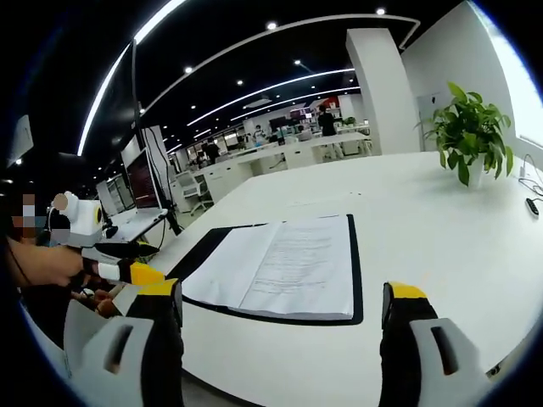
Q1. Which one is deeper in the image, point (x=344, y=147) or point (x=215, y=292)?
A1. point (x=344, y=147)

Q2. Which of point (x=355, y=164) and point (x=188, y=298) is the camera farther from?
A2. point (x=355, y=164)

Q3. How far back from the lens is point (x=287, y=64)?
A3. about 3.396m

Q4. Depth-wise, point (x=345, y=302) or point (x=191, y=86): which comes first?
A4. point (x=345, y=302)

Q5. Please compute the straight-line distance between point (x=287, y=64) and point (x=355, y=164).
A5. about 4.184m

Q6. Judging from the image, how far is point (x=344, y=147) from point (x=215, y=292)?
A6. about 5.031m

